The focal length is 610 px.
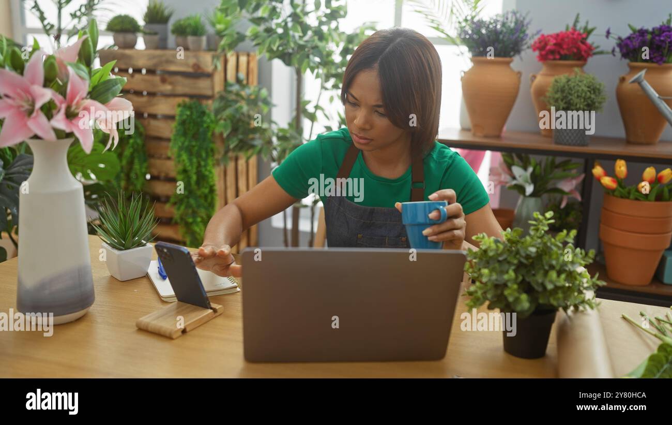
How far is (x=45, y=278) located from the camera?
1078mm

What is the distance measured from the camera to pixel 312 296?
93 centimetres

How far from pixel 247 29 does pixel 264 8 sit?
649 millimetres

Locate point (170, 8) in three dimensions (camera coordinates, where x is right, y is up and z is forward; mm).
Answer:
(-986, 1215, 3611)

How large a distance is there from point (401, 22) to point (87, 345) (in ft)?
8.75

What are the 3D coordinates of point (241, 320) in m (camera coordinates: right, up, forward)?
(-0.18, -0.21, 1.17)

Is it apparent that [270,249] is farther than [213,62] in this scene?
No

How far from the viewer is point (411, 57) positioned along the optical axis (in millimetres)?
1489

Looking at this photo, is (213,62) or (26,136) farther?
(213,62)

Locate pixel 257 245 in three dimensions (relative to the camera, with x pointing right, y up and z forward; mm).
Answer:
(-491, -206, 3783)

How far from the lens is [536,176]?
2639mm

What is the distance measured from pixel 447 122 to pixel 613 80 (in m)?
0.91

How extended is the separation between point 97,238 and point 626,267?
78.6 inches

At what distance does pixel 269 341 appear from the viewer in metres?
0.98

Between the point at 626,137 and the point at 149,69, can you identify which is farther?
the point at 149,69

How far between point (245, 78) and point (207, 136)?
472 millimetres

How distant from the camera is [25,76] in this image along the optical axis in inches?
38.0

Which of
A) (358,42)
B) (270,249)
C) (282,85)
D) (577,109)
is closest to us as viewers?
(270,249)

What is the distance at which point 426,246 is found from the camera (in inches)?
44.6

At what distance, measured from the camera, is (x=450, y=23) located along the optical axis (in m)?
2.75

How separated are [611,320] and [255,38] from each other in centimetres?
217

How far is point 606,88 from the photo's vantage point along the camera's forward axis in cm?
270

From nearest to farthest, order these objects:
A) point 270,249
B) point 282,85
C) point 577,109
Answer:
point 270,249 → point 577,109 → point 282,85
